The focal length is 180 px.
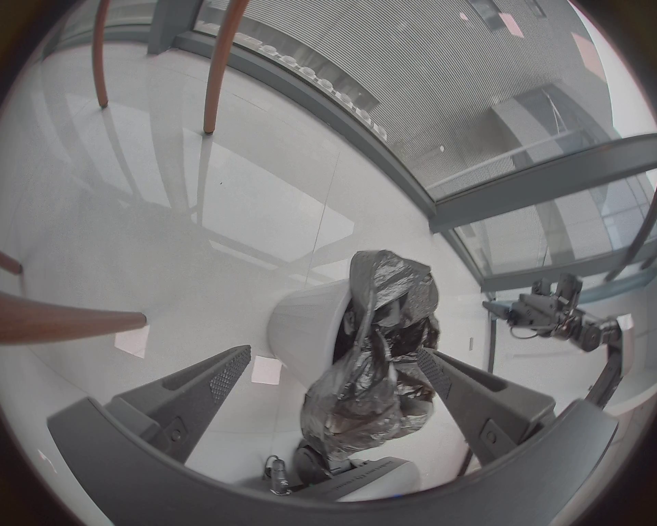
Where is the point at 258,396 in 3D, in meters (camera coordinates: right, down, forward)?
(-0.135, 0.254, 0.279)

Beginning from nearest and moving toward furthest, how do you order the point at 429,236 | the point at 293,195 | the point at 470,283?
1. the point at 293,195
2. the point at 429,236
3. the point at 470,283

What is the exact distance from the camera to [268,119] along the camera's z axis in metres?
0.398

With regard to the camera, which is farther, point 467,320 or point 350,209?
point 467,320

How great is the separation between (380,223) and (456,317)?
85.0cm

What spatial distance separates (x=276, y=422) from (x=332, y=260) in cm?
39.3

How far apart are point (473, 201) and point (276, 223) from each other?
86.0 cm

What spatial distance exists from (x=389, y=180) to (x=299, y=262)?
606 millimetres

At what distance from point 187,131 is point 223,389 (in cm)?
47.3

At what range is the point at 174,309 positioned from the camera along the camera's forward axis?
8.81 inches

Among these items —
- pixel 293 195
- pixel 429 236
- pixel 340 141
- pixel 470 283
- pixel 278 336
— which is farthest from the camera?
pixel 470 283

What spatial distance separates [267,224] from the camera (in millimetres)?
355

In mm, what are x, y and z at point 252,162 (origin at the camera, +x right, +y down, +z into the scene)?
(-174, -231, 351)

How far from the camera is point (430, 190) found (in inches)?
32.20

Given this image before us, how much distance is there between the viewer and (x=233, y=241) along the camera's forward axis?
0.306 m

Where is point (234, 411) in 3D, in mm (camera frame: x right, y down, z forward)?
(-173, 272, 244)

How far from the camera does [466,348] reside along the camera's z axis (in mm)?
1057

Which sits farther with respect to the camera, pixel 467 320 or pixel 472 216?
pixel 467 320

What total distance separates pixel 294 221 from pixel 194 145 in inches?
11.10

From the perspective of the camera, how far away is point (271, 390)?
0.972ft

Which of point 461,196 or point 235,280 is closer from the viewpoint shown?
point 235,280

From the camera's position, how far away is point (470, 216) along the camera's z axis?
660 mm

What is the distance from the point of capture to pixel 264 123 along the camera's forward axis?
388 millimetres
